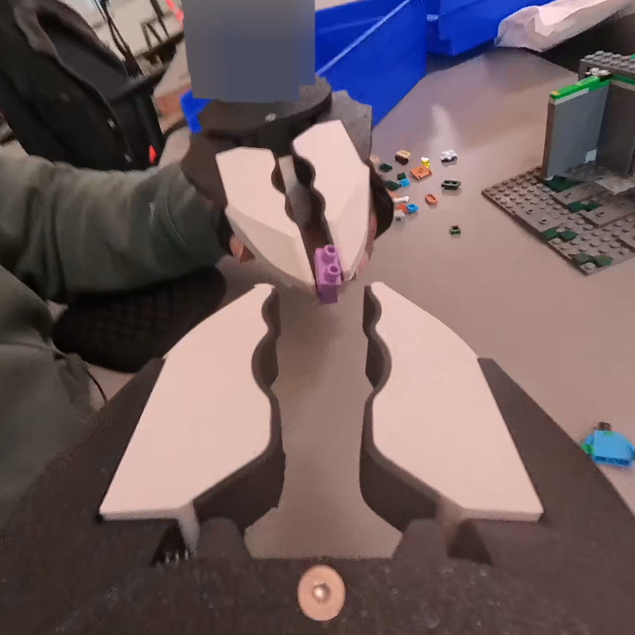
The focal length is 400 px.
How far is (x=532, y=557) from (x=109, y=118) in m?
1.463

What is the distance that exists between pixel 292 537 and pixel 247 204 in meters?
0.167

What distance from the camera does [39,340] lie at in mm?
321

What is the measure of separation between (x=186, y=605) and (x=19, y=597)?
0.024m

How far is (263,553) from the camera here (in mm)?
206

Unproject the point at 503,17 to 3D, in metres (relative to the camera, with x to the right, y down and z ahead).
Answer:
(0.248, -0.400, 0.523)

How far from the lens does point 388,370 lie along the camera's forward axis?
0.298ft

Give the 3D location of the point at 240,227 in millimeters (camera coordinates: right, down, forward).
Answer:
(-32, -38, 164)

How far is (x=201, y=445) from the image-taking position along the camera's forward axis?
0.073m

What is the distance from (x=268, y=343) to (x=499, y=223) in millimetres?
280

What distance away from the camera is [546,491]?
0.214 ft

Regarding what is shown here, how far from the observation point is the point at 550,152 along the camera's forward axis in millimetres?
302

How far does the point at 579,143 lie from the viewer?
0.992ft

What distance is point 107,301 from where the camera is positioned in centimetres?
38.5

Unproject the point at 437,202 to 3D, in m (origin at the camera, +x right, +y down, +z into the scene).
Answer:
(0.109, -0.104, 0.357)

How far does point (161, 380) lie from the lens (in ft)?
0.288

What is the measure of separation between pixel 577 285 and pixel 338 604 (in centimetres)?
26.8
